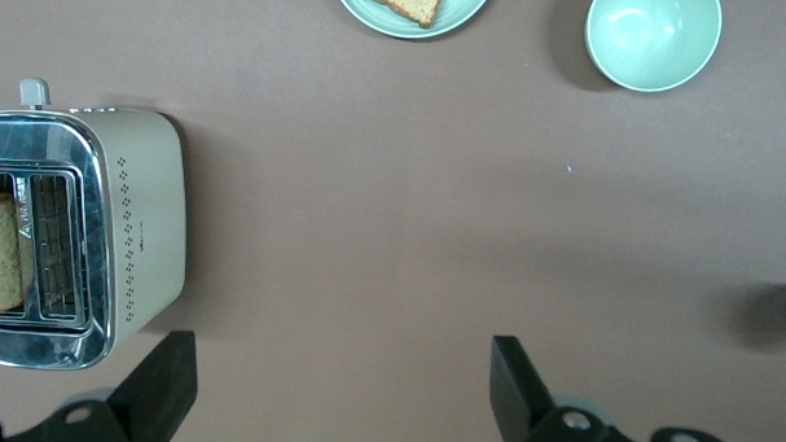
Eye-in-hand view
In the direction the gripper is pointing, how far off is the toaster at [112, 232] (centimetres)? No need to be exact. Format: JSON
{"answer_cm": 31}
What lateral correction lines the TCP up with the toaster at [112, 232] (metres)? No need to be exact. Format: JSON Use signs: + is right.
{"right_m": -0.24}
